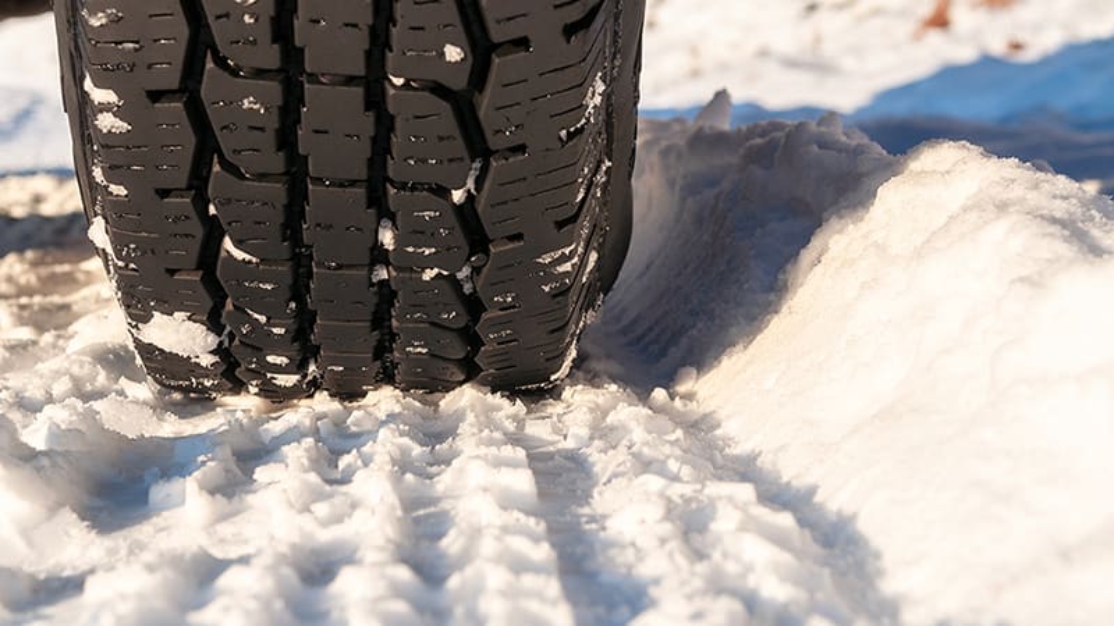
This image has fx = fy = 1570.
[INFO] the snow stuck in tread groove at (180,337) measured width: 17 mm
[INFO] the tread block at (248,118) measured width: 29 mm
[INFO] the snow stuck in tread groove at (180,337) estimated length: 36 mm
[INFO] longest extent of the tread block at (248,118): 48 mm
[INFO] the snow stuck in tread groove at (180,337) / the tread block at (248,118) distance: 117 mm
